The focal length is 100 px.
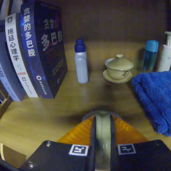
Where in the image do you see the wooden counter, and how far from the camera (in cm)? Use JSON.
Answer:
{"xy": [41, 115], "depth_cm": 21.4}

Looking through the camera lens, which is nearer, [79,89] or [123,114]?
[123,114]

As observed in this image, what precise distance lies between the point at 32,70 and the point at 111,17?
28.5cm

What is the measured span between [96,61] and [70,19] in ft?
0.638

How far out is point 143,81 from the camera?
198mm

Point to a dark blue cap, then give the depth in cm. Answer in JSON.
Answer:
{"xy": [80, 47], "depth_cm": 24.6}

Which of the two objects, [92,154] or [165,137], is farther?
[165,137]

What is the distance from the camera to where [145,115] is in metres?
0.182

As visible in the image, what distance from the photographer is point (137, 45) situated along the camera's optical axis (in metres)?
0.309

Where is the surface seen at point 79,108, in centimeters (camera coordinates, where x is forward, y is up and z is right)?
(22.6, -5.8, -1.5)

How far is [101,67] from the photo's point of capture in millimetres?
372

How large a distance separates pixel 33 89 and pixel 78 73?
0.132 m

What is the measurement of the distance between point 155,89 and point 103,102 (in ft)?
0.386

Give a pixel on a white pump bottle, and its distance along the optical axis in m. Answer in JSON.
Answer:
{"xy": [167, 53], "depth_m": 0.243}

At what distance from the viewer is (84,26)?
11.07 inches

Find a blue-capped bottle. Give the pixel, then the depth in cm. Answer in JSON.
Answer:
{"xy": [150, 55], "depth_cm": 25.1}

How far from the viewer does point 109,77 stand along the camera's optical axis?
0.291 meters

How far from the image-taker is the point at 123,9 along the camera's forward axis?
0.758 ft

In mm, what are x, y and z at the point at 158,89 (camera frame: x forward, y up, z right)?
(163, -12, 135)

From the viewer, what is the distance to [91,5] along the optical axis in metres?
0.232
